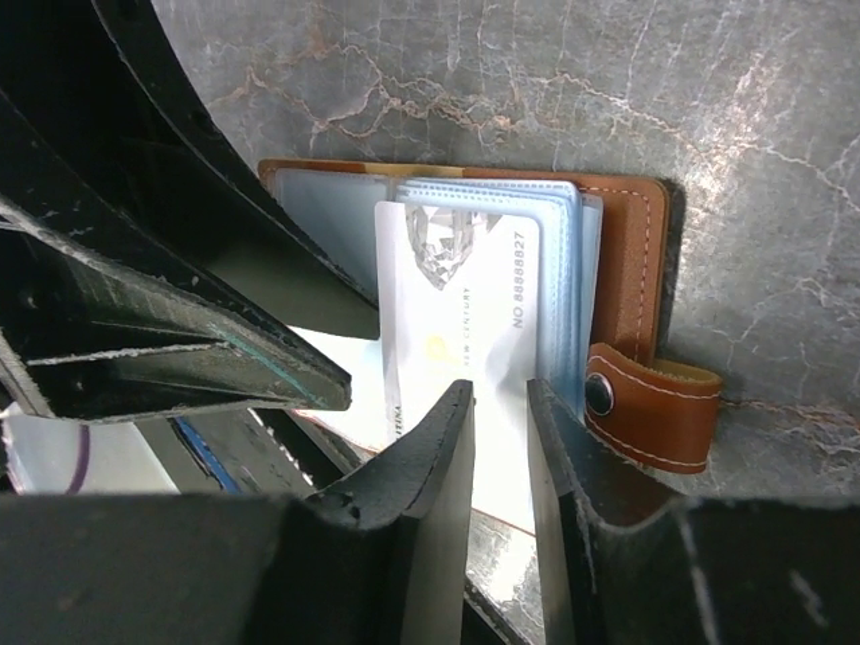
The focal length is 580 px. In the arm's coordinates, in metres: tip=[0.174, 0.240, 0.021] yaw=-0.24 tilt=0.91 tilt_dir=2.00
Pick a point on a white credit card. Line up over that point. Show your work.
White credit card: at (460, 255)
Where the gripper would land: (512, 386)
Error right in the picture: about -0.014 m
Error up in the picture: about 0.034 m
Picture right, in the arm's axes = (cos(yaw), sin(yaw)) = (cos(-0.24), sin(-0.24)) = (0.971, -0.238)
Picture up, in the arm's axes = (-sin(yaw), cos(yaw)) = (0.238, 0.971)
Move = error right * picture right + error up * picture up = -0.014 * (0.971, -0.238) + 0.034 * (0.238, 0.971) = (-0.006, 0.036) m
Target = tip + move = (0.174, 0.240) + (-0.006, 0.036) = (0.168, 0.276) m
Length of the move = sqrt((-0.006)^2 + 0.036^2) = 0.036 m
Lined up before the move (within 0.02 m)? 0.036 >= 0.02, so no
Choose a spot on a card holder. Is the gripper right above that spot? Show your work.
Card holder: at (649, 395)
Where the gripper would land: (512, 386)
Error right in the picture: about 0.040 m
Error up in the picture: about 0.008 m
Picture right, in the arm's axes = (cos(yaw), sin(yaw)) = (cos(-0.24), sin(-0.24)) = (0.971, -0.238)
Picture up, in the arm's axes = (-sin(yaw), cos(yaw)) = (0.238, 0.971)
Move = error right * picture right + error up * picture up = 0.040 * (0.971, -0.238) + 0.008 * (0.238, 0.971) = (0.041, -0.002) m
Target = tip + move = (0.174, 0.240) + (0.041, -0.002) = (0.215, 0.238) m
Length of the move = sqrt(0.041^2 + (-0.002)^2) = 0.041 m
Lined up (within 0.02 m)? 0.041 >= 0.02, so no
